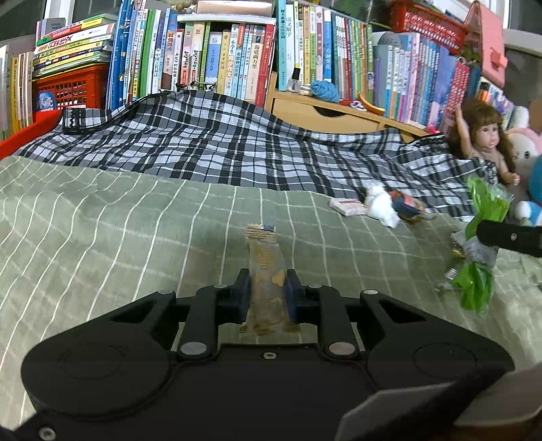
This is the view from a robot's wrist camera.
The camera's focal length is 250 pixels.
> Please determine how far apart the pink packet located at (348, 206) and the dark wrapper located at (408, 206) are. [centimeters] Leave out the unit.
7.8
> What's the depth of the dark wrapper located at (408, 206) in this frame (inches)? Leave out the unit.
10.8
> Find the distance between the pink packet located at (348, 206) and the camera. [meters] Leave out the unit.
0.281
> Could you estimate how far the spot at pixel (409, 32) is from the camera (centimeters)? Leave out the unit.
41.7
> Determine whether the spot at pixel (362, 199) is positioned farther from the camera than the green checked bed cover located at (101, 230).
Yes
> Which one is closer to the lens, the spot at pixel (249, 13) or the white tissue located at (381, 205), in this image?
white tissue located at (381, 205)
